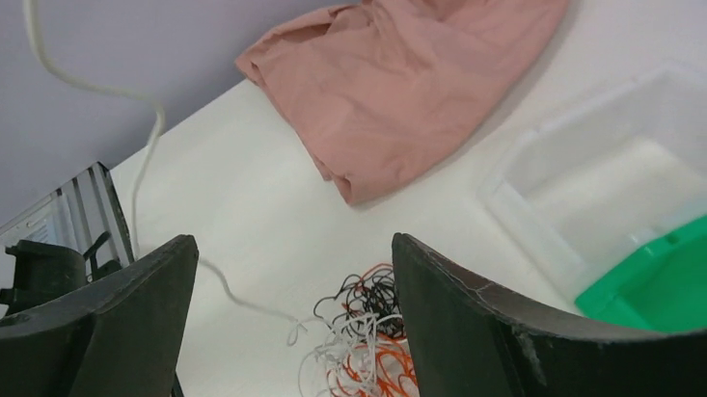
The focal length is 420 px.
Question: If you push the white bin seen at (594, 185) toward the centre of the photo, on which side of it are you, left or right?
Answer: Right.

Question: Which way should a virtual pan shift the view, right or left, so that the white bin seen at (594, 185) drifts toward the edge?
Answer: Left.

